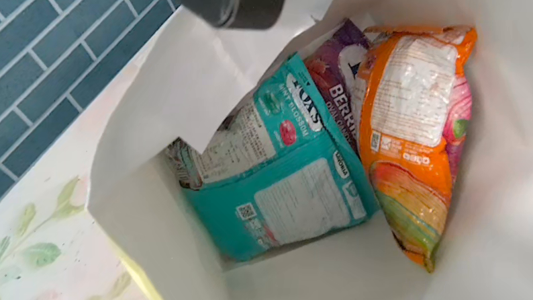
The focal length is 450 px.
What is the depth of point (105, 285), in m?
0.426
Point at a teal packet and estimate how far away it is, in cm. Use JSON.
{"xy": [276, 186], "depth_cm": 27.1}
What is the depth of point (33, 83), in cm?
61.9
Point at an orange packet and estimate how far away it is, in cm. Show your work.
Location: (415, 91)
Edge pixels: (402, 249), (417, 26)
Apparent size = √((417 - 402)² + (249 - 26)²) = 224 px
Physical size ≈ 12.0 cm
Depth = focal length · physical size / apparent size = 450 · 12.0 / 224 = 24.1 cm
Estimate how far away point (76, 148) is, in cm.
57.7
